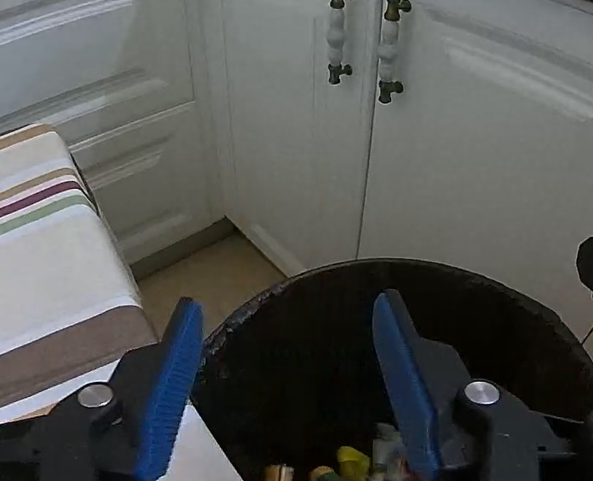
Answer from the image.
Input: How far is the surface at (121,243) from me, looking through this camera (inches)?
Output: 35.0
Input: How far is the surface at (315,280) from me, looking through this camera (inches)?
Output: 12.1
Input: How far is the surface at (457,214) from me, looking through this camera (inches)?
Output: 18.9
